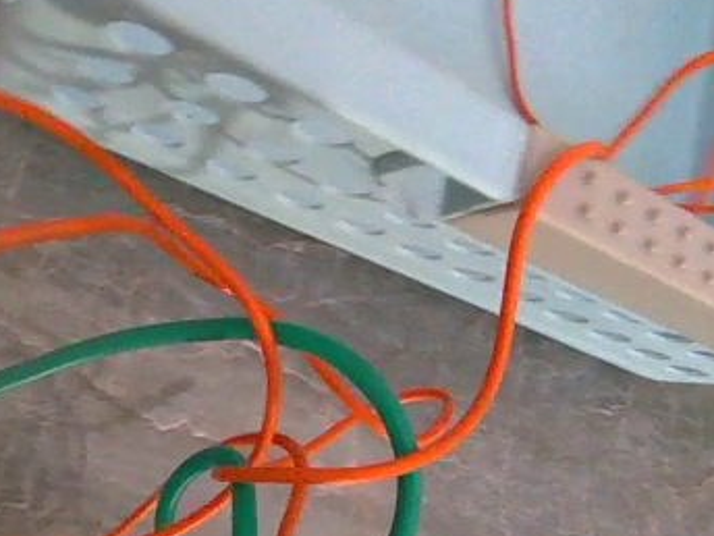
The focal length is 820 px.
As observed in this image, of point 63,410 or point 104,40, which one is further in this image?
point 63,410

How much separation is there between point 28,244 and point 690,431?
0.200 m

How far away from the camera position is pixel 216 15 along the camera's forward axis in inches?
3.14

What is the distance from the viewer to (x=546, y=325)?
0.204 metres

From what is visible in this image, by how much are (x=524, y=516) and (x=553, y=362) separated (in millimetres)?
41

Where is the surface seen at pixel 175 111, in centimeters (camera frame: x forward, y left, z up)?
(12.5, 2.8, 2.4)

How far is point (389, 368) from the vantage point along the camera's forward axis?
193 mm

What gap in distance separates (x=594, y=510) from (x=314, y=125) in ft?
0.512

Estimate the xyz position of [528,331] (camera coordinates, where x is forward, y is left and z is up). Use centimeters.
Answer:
(21.9, -4.4, -1.7)

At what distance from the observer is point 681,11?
262 millimetres

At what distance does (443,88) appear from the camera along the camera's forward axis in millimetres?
94

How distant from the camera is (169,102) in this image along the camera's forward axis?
0.399ft

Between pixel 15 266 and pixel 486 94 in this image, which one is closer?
pixel 15 266

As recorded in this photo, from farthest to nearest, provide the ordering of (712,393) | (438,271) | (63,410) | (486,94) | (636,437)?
(712,393) > (636,437) > (486,94) > (438,271) > (63,410)

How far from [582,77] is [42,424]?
16.9 cm

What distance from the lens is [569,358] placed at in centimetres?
22.7

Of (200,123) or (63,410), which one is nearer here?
(200,123)

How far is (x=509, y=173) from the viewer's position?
100 mm

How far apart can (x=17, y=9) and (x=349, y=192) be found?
6.1 centimetres

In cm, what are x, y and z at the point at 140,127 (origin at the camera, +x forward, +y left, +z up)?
(13.6, 3.7, 2.4)

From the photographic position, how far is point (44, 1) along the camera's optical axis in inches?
3.99

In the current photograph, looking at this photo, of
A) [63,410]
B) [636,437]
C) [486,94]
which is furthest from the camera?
[636,437]

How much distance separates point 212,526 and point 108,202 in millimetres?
69
